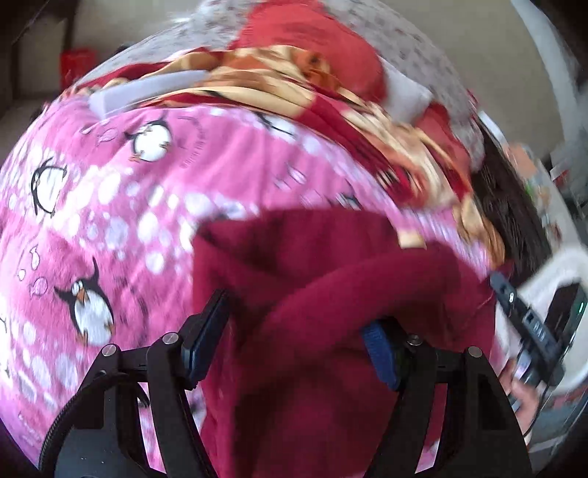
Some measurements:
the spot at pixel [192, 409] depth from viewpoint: 0.113 meters
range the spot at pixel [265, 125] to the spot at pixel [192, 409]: 0.238 meters
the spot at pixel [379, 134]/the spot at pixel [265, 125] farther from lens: the spot at pixel [379, 134]
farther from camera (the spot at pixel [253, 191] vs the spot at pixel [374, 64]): the spot at pixel [374, 64]
